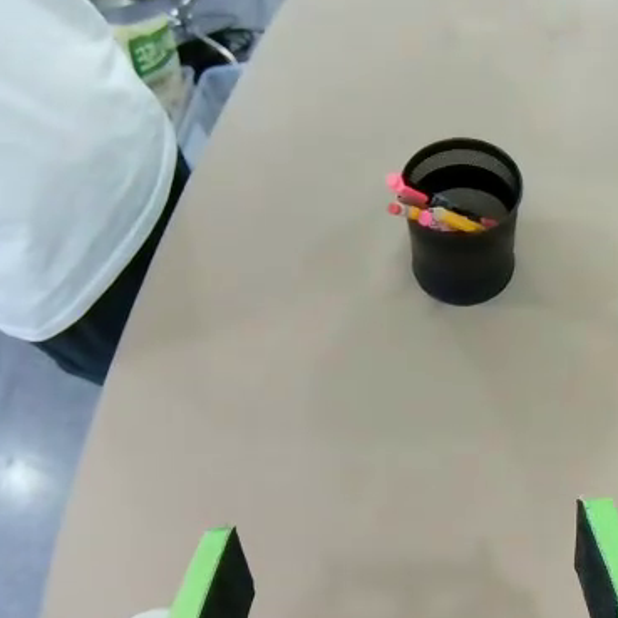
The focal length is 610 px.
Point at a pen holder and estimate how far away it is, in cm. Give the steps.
Pixel: (459, 267)
Endpoints: (462, 139), (462, 303)
Apparent size = 303 - 139 = 164 px
Physical size ≈ 12.4 cm
Distance = focal length × physical size / apparent size = 610 × 12.4 / 164 = 46.1 cm
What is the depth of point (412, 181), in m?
0.415
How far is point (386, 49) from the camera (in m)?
0.595
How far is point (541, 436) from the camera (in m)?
0.426
